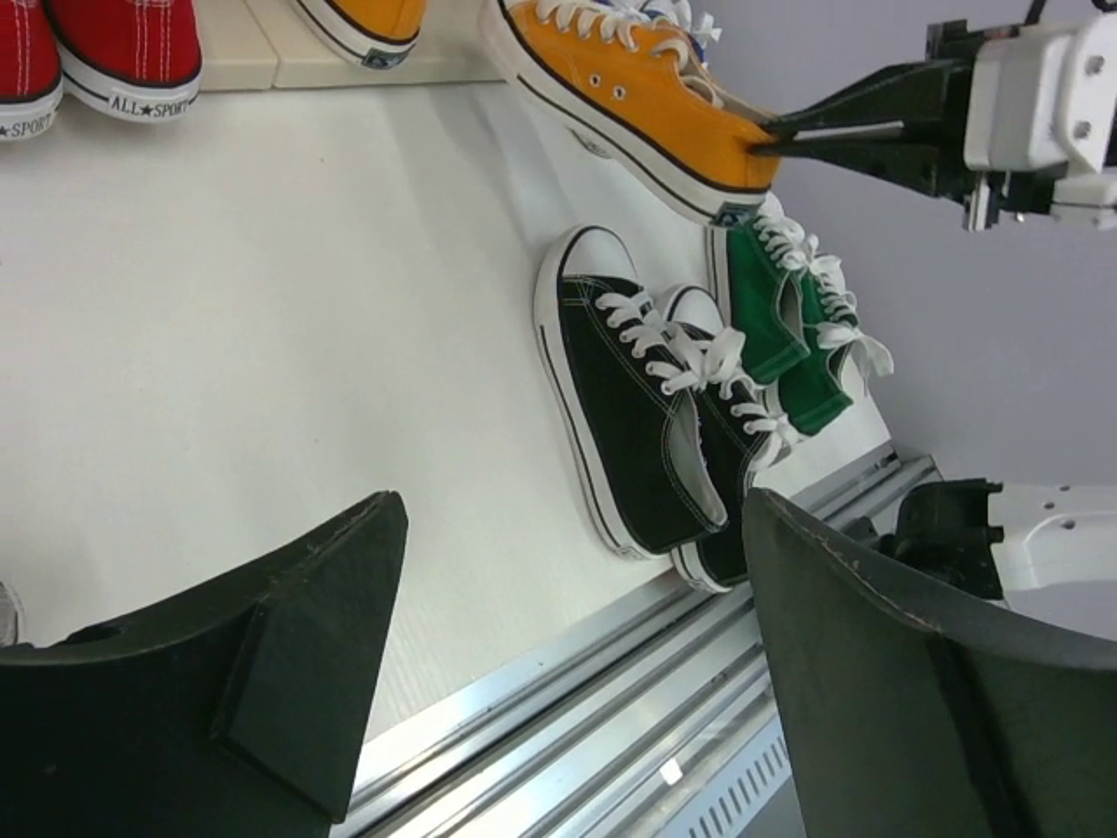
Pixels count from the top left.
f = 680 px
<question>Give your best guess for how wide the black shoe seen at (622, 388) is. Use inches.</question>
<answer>I'd estimate 3.7 inches.</answer>
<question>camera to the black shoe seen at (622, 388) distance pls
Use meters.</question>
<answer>That's 0.458 meters.</answer>
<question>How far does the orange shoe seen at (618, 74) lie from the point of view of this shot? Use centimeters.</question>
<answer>Roughly 39.8 centimeters.</answer>
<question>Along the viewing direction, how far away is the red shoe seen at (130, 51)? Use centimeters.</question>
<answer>30.7 centimeters, roughly.</answer>
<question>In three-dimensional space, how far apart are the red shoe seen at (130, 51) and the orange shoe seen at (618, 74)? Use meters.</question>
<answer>Close to 0.249 meters.</answer>
